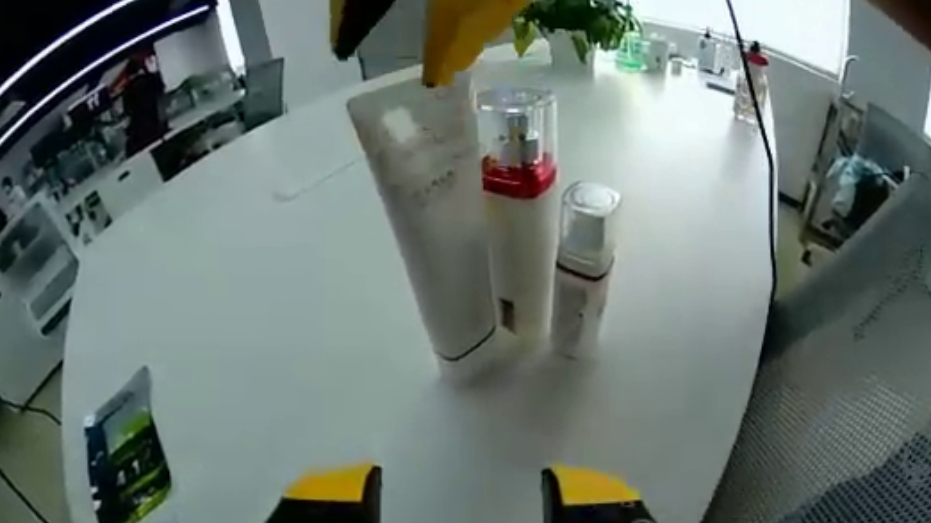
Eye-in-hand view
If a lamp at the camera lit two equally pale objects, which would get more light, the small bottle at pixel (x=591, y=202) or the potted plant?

the small bottle

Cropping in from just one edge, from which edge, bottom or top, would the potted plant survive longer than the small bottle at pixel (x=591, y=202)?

bottom

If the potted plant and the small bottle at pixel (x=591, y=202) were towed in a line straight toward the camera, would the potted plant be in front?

no

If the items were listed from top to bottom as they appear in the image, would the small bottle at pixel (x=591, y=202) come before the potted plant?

no

